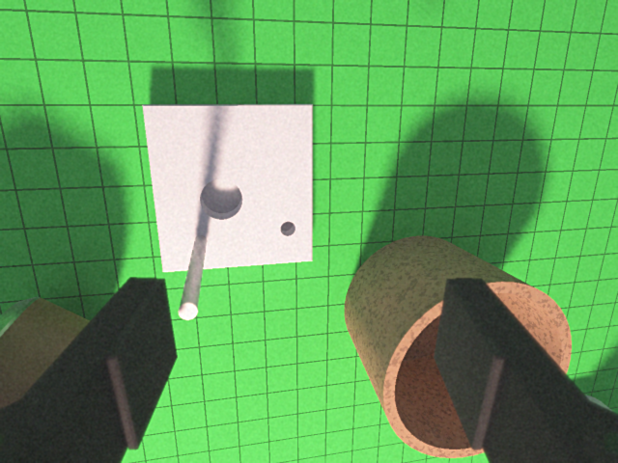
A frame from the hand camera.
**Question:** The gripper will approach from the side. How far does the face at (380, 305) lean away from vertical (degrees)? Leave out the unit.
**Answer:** 2

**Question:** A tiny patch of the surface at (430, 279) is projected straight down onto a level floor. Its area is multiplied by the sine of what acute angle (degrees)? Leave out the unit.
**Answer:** 2

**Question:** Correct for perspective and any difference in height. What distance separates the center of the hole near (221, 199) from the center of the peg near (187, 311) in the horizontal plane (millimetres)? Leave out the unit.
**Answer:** 20

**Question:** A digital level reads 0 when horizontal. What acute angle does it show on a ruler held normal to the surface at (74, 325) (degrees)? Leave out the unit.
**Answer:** 11

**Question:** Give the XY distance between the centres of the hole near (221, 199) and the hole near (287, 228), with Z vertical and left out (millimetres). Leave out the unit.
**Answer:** 30

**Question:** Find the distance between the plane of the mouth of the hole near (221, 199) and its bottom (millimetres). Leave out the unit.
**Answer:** 11

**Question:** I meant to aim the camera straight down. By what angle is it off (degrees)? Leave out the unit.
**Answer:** 21

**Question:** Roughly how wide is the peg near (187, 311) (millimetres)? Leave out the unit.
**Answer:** 5

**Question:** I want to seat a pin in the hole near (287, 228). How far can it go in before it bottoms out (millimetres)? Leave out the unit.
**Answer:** 8

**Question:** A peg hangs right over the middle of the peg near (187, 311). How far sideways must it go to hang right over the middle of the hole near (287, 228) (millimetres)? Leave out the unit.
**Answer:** 37

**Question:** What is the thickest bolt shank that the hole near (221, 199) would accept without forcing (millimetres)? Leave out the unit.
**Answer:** 17

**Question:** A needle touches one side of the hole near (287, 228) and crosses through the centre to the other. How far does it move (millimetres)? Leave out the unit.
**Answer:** 7

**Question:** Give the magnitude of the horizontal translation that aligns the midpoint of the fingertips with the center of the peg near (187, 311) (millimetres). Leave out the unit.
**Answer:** 30

